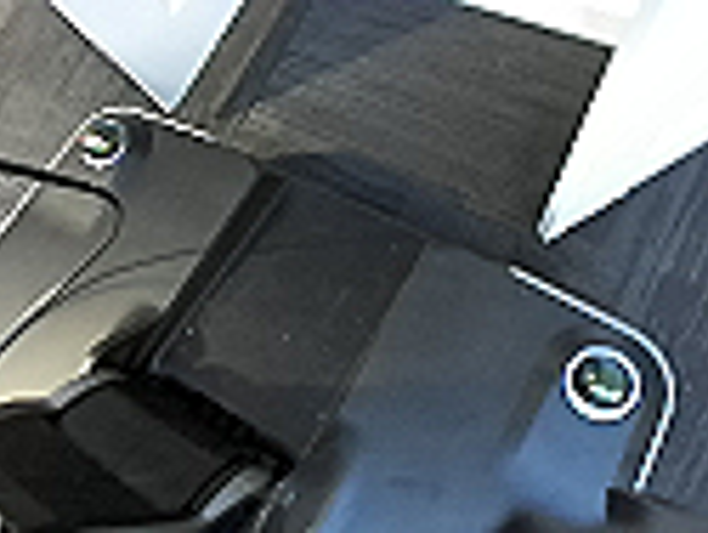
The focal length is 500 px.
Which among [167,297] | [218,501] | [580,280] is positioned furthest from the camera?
[580,280]

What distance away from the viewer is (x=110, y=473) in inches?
12.99

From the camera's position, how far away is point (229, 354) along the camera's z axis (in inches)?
18.84

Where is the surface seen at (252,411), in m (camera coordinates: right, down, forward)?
(-0.093, 0.133, 0.454)

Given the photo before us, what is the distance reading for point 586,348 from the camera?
15.78 inches

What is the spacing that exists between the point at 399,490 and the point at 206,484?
14.8 centimetres

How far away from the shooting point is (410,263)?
49.9cm

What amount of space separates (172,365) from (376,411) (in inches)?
8.12

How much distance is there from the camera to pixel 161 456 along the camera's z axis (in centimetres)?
35.3

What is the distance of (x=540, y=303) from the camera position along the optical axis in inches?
16.58

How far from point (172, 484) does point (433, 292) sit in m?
0.254

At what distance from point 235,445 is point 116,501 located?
12.1cm

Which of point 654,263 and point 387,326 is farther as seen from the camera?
point 654,263

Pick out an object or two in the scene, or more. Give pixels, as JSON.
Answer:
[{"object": "doors", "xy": [699, 99]}]

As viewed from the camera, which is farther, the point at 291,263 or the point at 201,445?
the point at 291,263

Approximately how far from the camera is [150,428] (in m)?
0.371

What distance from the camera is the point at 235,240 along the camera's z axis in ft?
1.697

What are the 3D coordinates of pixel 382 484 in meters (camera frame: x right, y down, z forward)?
(0.023, 0.175, 0.393)
